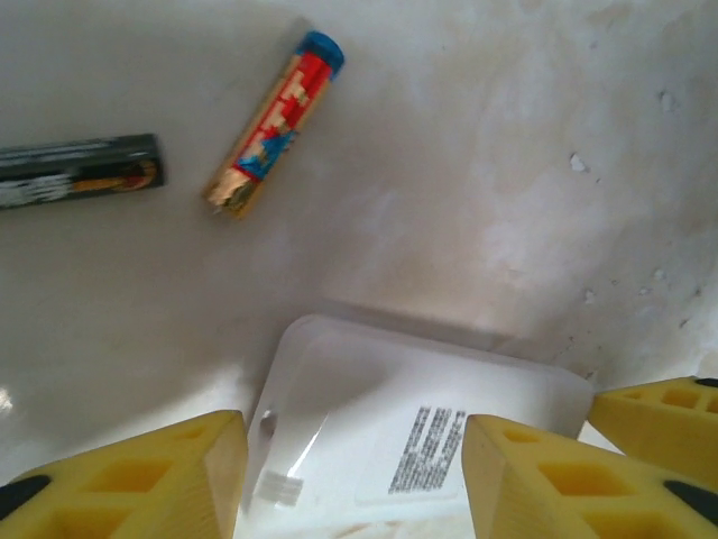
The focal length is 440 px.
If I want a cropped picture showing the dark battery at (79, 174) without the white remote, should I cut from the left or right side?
right
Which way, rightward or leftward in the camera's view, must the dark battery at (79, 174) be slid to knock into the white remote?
rightward
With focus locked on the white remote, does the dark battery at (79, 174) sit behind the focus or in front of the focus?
in front of the focus
